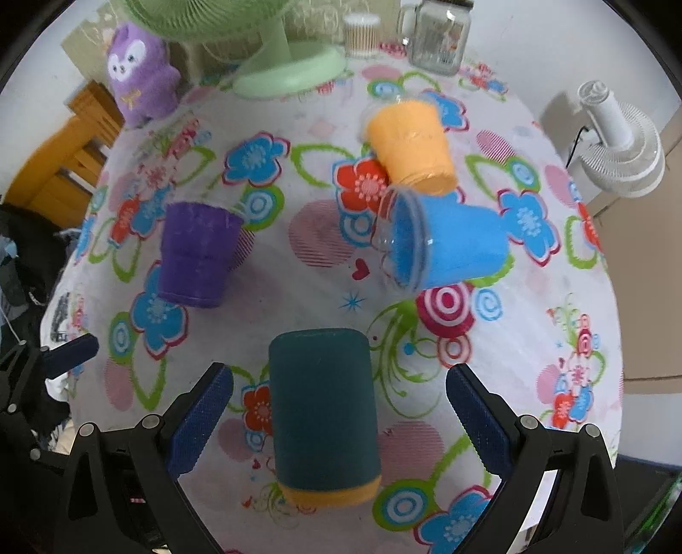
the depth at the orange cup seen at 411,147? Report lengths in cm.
17.3 cm

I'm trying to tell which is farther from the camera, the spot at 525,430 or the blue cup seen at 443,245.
the blue cup seen at 443,245

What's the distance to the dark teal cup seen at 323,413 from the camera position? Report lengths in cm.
13.2 cm

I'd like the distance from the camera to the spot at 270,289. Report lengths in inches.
8.2 in

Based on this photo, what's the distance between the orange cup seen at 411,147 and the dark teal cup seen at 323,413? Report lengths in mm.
192 mm

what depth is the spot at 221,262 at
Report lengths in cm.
18.1 cm

